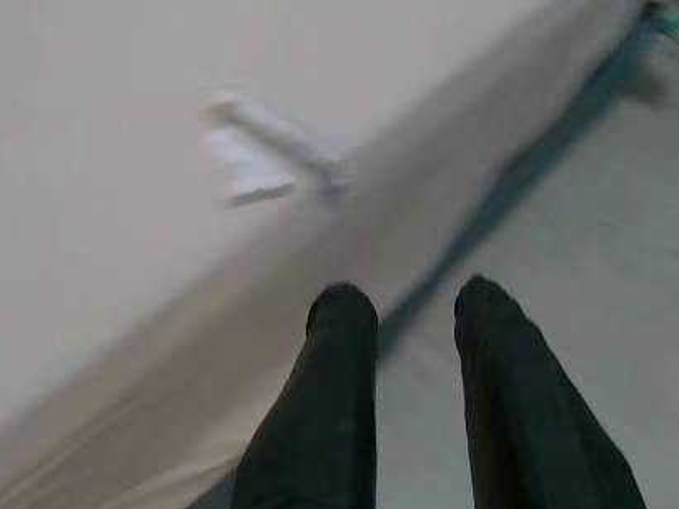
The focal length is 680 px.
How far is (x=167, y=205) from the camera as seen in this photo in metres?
0.521

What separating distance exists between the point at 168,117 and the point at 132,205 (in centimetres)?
10.3

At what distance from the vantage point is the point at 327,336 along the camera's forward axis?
8.6 cm

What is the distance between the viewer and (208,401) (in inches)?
21.93

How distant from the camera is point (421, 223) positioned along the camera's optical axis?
70.0cm

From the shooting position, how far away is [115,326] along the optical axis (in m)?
0.454

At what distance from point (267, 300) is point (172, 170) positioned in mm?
129

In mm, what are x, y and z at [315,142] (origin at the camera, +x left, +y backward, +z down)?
(20, -554, -93)

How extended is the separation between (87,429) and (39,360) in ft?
0.189

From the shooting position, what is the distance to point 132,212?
0.515 meters

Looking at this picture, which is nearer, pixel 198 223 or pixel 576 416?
pixel 576 416

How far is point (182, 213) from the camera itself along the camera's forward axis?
51.7cm

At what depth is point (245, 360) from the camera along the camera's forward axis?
0.566 meters

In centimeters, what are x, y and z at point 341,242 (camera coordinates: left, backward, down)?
(-0.2, -58.9, -1.1)

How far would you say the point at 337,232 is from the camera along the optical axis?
573 mm

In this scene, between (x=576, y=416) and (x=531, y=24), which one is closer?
(x=576, y=416)

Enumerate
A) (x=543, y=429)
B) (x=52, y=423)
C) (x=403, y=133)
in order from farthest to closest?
(x=403, y=133), (x=52, y=423), (x=543, y=429)

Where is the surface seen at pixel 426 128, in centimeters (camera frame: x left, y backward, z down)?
(-8.2, -63.1, -11.9)

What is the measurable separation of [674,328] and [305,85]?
2.281 feet

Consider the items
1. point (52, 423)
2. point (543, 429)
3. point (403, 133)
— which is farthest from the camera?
point (403, 133)

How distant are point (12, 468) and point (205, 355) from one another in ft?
0.472

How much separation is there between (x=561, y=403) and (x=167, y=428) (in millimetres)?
496

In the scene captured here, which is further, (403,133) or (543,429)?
(403,133)
